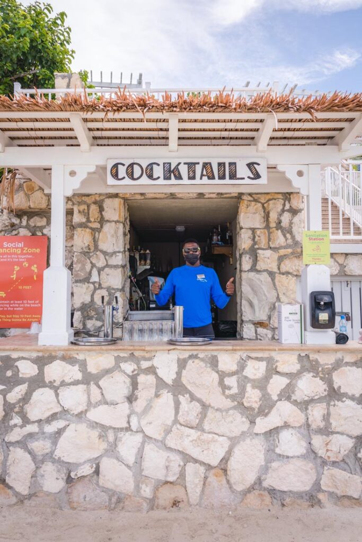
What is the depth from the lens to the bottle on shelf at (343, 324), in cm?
441.4
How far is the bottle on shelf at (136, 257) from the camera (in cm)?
684.8
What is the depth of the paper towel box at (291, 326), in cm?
349.8
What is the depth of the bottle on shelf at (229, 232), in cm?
689.5
